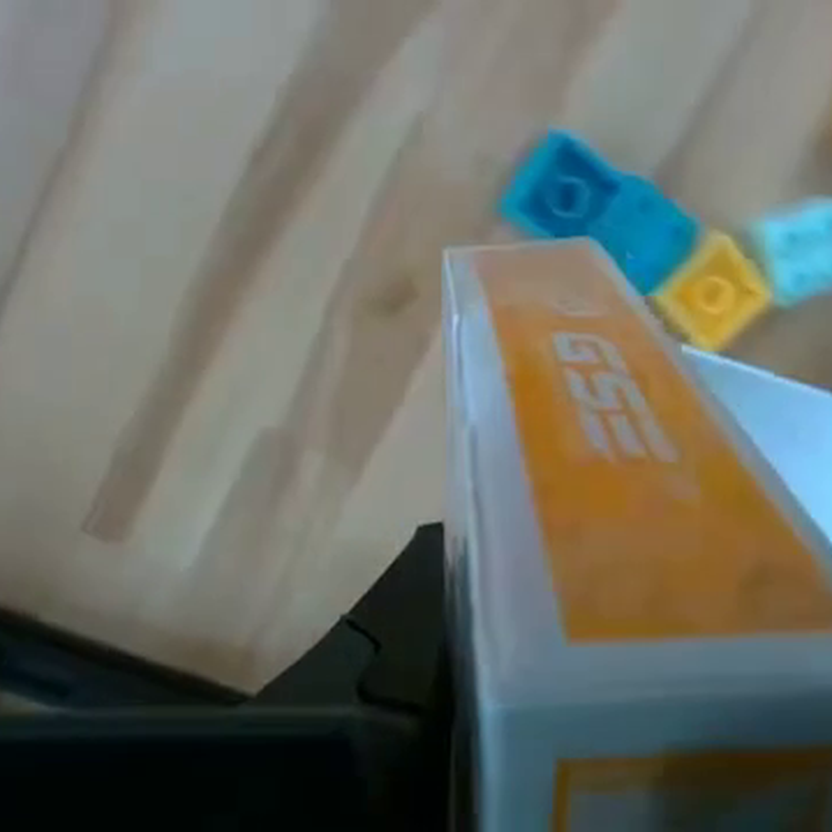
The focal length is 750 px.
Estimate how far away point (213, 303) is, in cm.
27.1
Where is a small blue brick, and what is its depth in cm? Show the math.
Position in the image: (798, 234)
Edge pixels: (791, 206), (821, 291)
Apparent span = sqrt((821 - 791)^2 + (291 - 206)^2) = 90 px
True span: about 3.3 cm
Depth = focal length * true span / apparent span = 750 * 3.3 / 90 = 27.5 cm
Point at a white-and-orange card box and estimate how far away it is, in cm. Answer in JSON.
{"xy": [696, 694], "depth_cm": 4.8}
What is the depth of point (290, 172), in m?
0.260
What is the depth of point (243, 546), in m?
0.303
